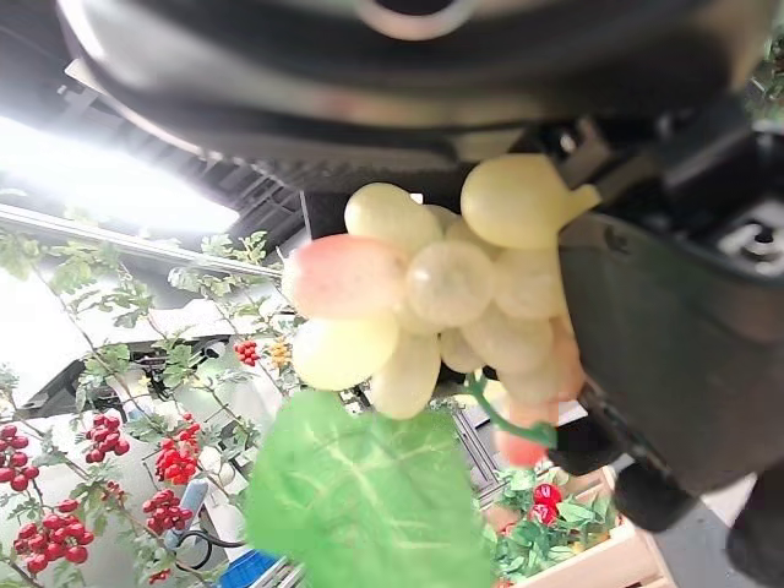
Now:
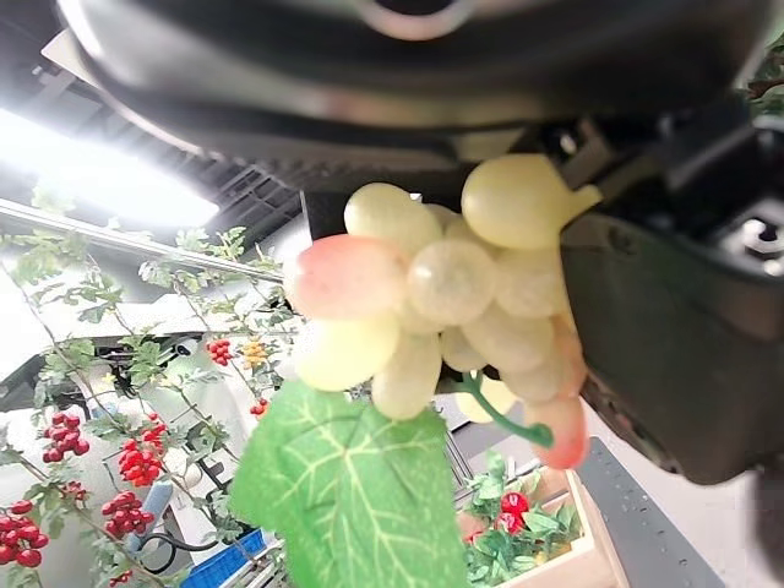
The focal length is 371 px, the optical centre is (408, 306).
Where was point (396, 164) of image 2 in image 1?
on the gripper
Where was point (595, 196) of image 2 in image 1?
on the gripper
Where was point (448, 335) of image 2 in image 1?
moved
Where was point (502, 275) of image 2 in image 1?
moved
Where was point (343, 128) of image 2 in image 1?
on the gripper
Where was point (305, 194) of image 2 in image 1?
on the gripper
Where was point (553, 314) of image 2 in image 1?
moved
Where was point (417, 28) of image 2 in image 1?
on the gripper
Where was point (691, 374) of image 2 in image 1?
on the gripper
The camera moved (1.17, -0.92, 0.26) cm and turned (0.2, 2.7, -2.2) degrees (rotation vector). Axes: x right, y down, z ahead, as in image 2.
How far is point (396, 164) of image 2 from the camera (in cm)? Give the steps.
In image 1: it moves with the camera, so can't triangulate
Estimated depth ≈ 6.1 cm
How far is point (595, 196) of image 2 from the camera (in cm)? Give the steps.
In image 1: it moves with the camera, so can't triangulate
Estimated depth ≈ 6.5 cm
